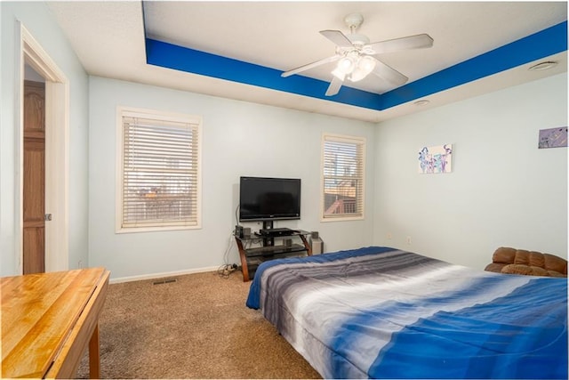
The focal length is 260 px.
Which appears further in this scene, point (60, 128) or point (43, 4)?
point (60, 128)

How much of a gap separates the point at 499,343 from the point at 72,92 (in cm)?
361

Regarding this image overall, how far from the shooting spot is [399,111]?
4305 mm

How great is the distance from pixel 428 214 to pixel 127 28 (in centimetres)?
449

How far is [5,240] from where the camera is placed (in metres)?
1.34

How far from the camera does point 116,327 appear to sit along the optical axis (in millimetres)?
2207

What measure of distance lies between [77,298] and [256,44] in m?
2.75

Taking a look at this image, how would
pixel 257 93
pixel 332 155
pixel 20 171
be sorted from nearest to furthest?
pixel 20 171
pixel 257 93
pixel 332 155

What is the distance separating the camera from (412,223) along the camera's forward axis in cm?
436

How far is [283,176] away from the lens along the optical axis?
421 centimetres

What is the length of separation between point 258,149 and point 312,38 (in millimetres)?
1776

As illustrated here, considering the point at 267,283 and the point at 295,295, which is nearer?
the point at 295,295

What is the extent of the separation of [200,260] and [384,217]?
133 inches

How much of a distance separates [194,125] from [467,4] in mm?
3229

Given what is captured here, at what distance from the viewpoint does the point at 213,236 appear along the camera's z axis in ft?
12.2

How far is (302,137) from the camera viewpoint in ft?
14.3

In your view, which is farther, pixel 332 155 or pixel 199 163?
pixel 332 155

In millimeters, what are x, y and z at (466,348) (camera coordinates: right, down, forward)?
(749, 652, 1052)

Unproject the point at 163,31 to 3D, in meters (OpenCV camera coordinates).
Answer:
(-1.23, -1.61, 2.60)

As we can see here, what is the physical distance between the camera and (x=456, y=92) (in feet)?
11.2

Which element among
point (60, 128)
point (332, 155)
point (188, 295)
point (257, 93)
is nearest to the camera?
point (60, 128)

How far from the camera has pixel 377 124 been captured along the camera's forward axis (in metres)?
5.08

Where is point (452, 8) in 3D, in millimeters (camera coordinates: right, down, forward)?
(1448, -1567, 2207)
